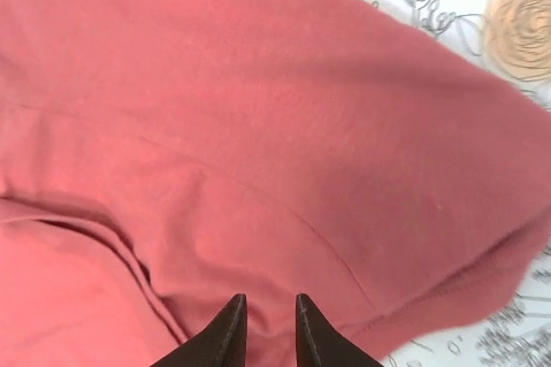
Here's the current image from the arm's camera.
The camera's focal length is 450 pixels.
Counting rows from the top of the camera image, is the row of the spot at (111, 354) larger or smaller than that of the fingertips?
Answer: larger
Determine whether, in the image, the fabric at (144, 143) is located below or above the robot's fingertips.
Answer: above
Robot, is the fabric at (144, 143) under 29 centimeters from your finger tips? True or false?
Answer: true
